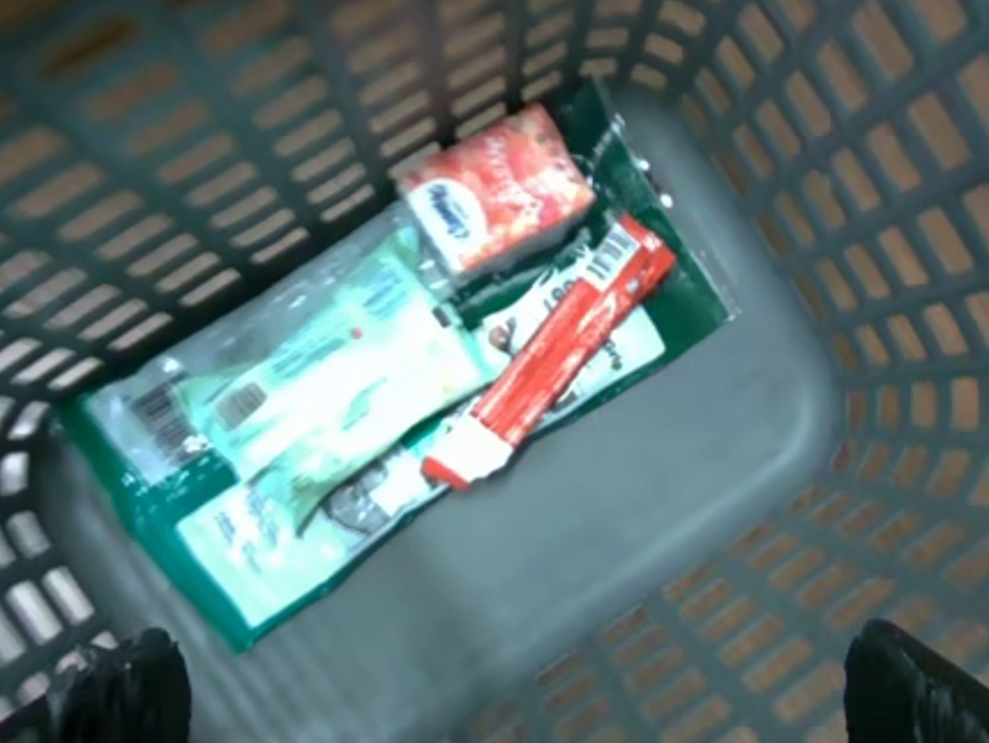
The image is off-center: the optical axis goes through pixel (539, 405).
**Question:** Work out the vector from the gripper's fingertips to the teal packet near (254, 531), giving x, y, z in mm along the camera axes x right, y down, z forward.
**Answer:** (-130, 25, 251)

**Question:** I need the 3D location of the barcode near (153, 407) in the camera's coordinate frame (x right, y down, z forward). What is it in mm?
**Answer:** (-176, 1, 341)

